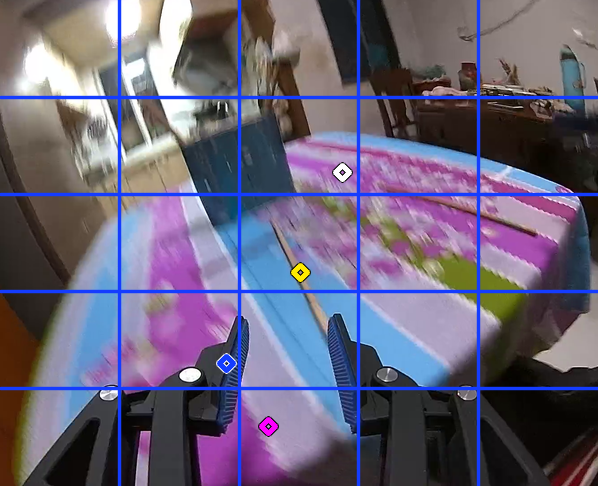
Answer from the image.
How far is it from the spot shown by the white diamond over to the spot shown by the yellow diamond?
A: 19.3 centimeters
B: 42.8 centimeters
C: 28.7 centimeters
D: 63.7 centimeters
C

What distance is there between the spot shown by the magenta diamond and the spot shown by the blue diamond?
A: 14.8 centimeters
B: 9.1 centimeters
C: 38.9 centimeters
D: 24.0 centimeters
B

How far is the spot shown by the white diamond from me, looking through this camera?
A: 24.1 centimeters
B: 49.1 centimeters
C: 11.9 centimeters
B

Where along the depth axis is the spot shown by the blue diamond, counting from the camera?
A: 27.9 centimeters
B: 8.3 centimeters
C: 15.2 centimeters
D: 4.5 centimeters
B

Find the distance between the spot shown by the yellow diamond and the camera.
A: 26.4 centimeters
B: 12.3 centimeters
A

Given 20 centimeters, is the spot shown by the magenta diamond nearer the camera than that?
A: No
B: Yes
B

